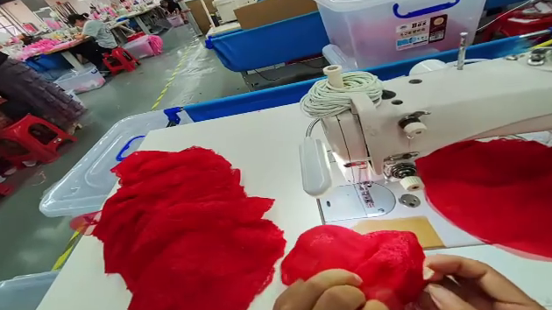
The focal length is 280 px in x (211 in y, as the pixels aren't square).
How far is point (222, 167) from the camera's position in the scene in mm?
456

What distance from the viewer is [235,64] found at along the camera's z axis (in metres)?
1.64

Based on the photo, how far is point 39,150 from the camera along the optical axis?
95.56 inches

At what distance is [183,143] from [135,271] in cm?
39.1

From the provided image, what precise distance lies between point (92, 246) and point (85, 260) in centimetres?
2.3

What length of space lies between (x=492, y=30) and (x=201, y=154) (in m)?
2.29

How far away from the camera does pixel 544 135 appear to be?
17.42 inches

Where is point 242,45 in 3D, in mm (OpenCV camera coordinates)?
(-211, -910, 1592)

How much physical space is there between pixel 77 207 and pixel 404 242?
2.646 ft

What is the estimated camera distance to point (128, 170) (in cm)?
41.9

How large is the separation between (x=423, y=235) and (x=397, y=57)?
76.2 centimetres

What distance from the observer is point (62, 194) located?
80.5 centimetres

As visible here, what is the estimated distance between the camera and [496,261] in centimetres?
32.0

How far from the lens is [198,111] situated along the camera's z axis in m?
0.86

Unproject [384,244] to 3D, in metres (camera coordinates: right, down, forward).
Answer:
(0.099, 0.106, 0.297)

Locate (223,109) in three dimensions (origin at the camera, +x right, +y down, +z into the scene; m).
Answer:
(-0.170, -0.194, 0.861)

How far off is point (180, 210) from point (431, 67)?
0.38 m

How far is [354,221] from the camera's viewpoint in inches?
15.85
